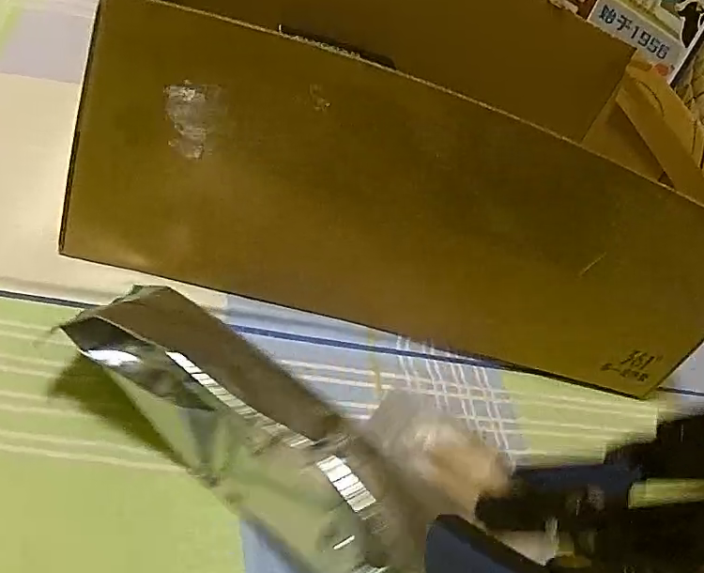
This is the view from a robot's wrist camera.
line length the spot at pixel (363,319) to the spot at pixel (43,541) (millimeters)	176
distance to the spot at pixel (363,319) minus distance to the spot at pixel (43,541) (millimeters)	126
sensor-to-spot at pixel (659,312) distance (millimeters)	333
